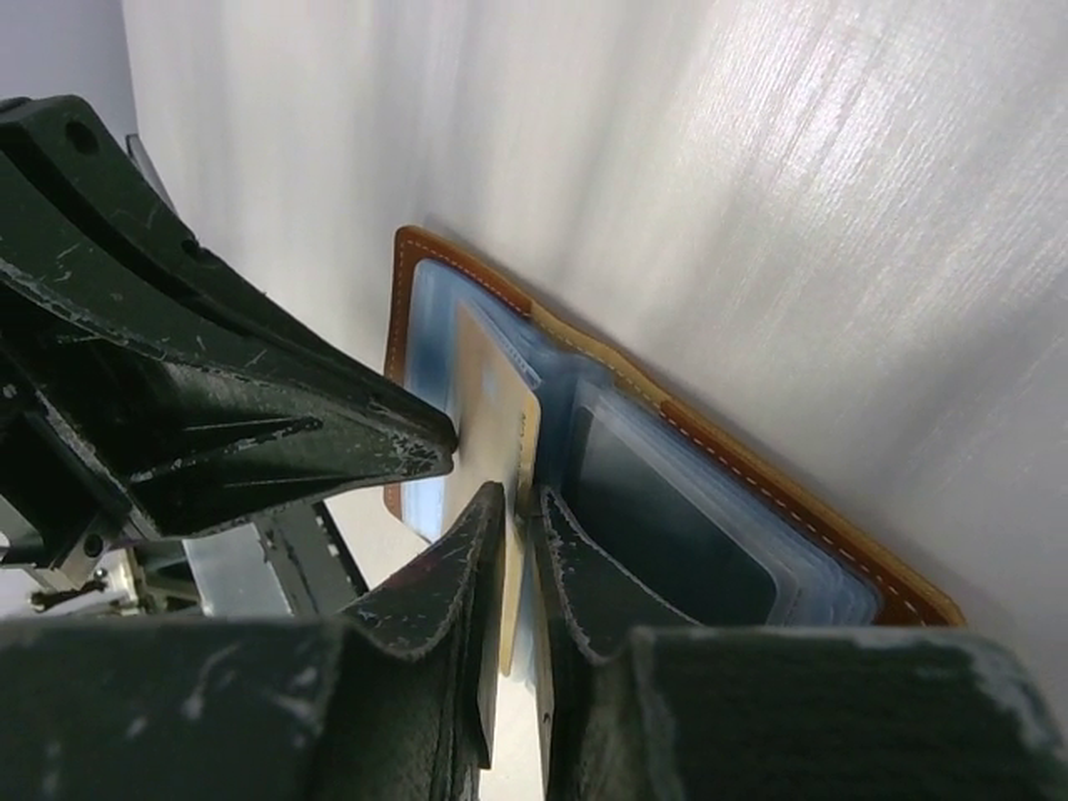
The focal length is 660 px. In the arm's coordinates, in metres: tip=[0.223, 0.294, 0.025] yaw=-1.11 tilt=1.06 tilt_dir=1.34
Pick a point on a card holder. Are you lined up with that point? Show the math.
Card holder: pixel (713, 529)
Going straight down, the gripper lands at: (569, 479)
Offset right in the picture ≈ 0.048 m
Offset up in the picture ≈ 0.010 m, after correcting for the viewing angle (in raw pixels, the point is below the landing spot)
Picture right, in the arm's axes = (cos(yaw), sin(yaw)) = (cos(-1.11), sin(-1.11)) = (0.445, -0.896)
Picture up, in the arm's axes = (-sin(yaw), cos(yaw)) = (0.896, 0.445)
Move = offset right × picture right + offset up × picture up = 0.048 × (0.445, -0.896) + 0.010 × (0.896, 0.445) = (0.030, -0.039) m
Goal = tip + move = (0.223, 0.294) + (0.030, -0.039) = (0.253, 0.255) m
Length of the move = √(0.030² + (-0.039)²) = 0.049 m
Lined up (within 0.02 m)? 0.049 ≥ 0.02, so no
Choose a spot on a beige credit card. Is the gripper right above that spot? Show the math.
Beige credit card: pixel (494, 404)
Going straight down, the gripper lands at: (569, 479)
Offset right in the picture ≈ -0.011 m
Offset up in the picture ≈ 0.019 m
Picture right, in the arm's axes = (cos(yaw), sin(yaw)) = (cos(-1.11), sin(-1.11)) = (0.445, -0.896)
Picture up, in the arm's axes = (-sin(yaw), cos(yaw)) = (0.896, 0.445)
Move = offset right × picture right + offset up × picture up = -0.011 × (0.445, -0.896) + 0.019 × (0.896, 0.445) = (0.012, 0.018) m
Goal = tip + move = (0.223, 0.294) + (0.012, 0.018) = (0.235, 0.312) m
Length of the move = √(0.012² + 0.018²) = 0.022 m
Lined up (within 0.02 m)? 0.022 ≥ 0.02, so no
